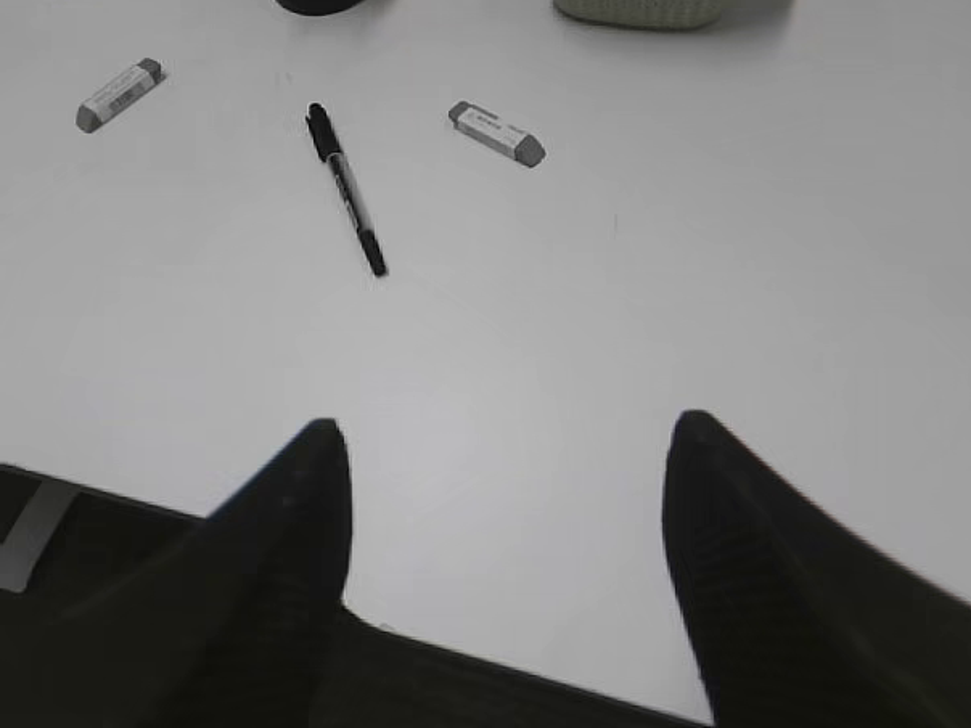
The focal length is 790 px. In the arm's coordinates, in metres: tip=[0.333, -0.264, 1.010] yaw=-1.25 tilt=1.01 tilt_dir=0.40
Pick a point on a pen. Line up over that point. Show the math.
Pen: pixel (349, 190)
Where the gripper would land: (568, 692)
Gap right in the picture: about -0.112 m
Gap up in the picture: about 0.264 m
Picture right, in the arm's axes = (cos(yaw), sin(yaw)) = (cos(-1.25), sin(-1.25)) = (0.315, -0.949)
Picture up, in the arm's axes = (-sin(yaw), cos(yaw)) = (0.949, 0.315)
Move = gap right * picture right + gap up * picture up = -0.112 * (0.315, -0.949) + 0.264 * (0.949, 0.315) = (0.215, 0.189) m
Target = tip + move = (0.333, -0.264) + (0.215, 0.189) = (0.548, -0.075) m
Length of the move = sqrt(0.215^2 + 0.189^2) = 0.286 m
Lined up to begin with (within 0.02 m)? 0.286 >= 0.02, so no
